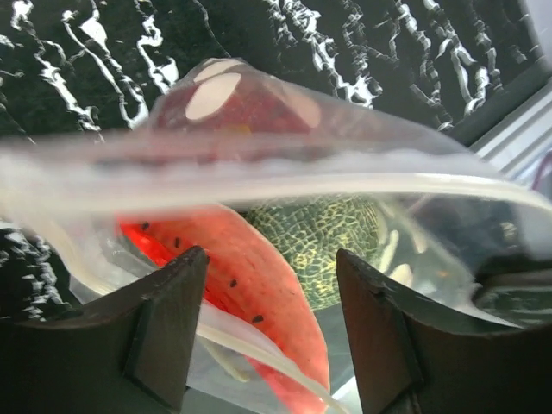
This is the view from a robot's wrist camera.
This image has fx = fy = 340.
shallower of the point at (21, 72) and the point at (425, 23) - the point at (21, 72)
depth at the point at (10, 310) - 11 in
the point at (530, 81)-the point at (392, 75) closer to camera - the point at (392, 75)
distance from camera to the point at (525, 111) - 16 in
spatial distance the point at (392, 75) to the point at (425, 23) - 3 in
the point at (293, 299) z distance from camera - 7 in
